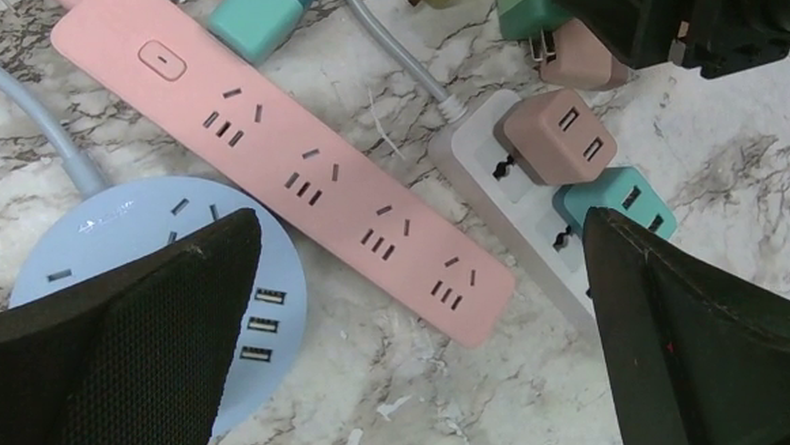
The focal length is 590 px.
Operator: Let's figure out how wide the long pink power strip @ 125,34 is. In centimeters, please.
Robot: It's about 4.2 centimeters across.
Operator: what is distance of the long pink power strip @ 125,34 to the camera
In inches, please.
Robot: 9.3 inches.
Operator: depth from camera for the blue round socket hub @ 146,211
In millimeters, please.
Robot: It's about 232 millimeters away.
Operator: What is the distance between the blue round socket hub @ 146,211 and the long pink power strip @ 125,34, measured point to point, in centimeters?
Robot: Roughly 7.2 centimeters.
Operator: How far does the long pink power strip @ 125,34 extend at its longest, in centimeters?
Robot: Roughly 22.8 centimeters.
